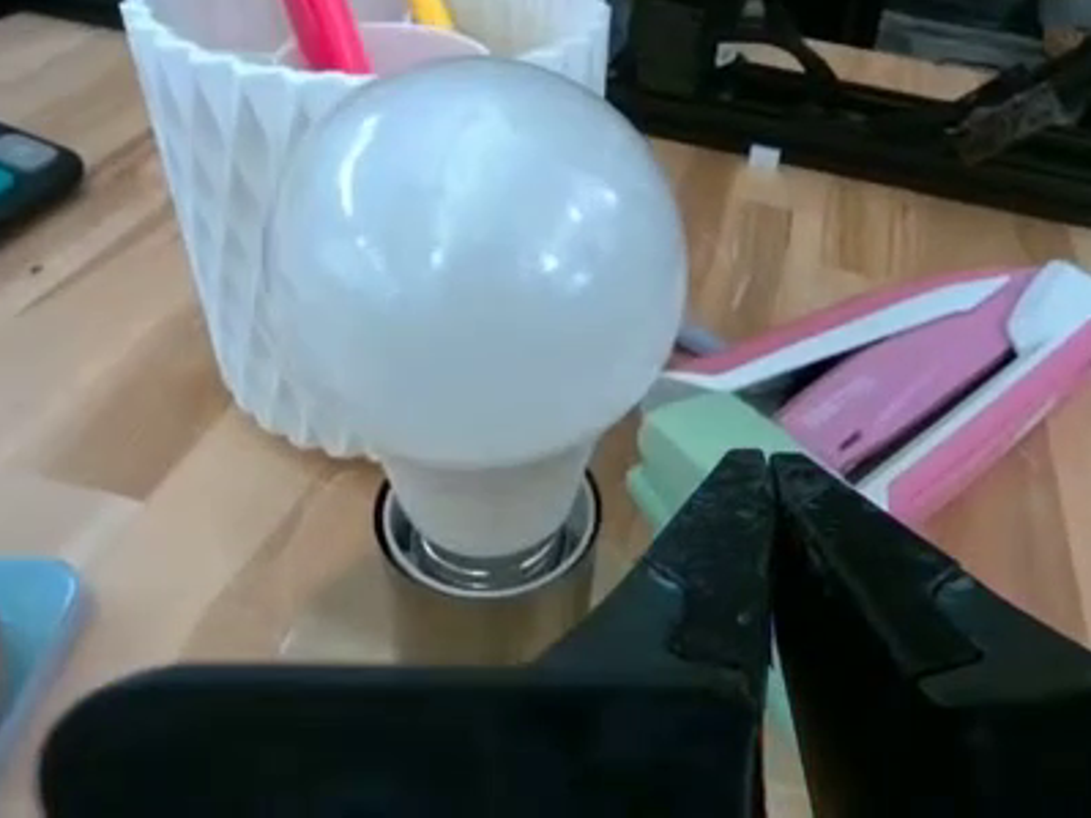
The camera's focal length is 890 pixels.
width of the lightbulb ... 5.4 centimetres.
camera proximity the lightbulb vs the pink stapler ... The lightbulb.
